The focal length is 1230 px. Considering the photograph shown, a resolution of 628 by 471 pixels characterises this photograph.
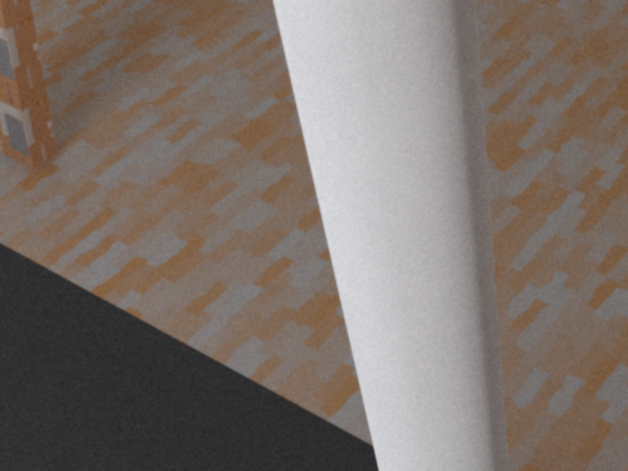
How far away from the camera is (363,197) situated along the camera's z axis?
31.4cm

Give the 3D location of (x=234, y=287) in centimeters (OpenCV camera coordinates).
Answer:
(-12.5, 8.1, 193.7)

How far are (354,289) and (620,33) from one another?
89.25 inches

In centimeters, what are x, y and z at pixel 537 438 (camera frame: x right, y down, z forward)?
(31.1, 28.3, 170.6)

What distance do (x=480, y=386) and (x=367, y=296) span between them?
0.061 meters

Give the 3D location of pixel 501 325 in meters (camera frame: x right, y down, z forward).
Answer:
(0.285, 0.137, 1.871)

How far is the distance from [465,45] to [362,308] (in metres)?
0.097

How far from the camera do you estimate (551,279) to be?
194.6cm

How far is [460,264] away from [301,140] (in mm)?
1894

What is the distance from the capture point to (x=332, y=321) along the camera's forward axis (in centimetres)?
187.9

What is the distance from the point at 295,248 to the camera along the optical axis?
2.005m

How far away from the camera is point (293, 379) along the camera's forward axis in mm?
1791

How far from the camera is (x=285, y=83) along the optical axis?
2357 millimetres

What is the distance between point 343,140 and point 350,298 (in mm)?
71

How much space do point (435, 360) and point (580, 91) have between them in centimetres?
205.3

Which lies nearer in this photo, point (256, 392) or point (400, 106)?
point (400, 106)

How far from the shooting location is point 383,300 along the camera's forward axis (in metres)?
0.346

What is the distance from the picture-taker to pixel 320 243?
201.3cm

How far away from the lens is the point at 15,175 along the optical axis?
2149 mm
